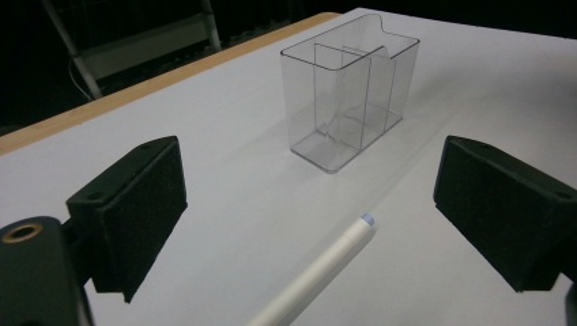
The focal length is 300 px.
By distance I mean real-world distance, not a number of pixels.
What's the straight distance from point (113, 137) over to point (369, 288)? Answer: Somewhere around 0.331 metres.
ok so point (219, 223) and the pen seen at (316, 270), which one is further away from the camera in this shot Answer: Point (219, 223) is the farther one.
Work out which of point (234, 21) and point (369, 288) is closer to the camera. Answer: Point (369, 288) is closer.
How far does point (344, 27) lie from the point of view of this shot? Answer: It's 0.284 metres away.
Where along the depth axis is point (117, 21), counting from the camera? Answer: Close to 1.831 metres.
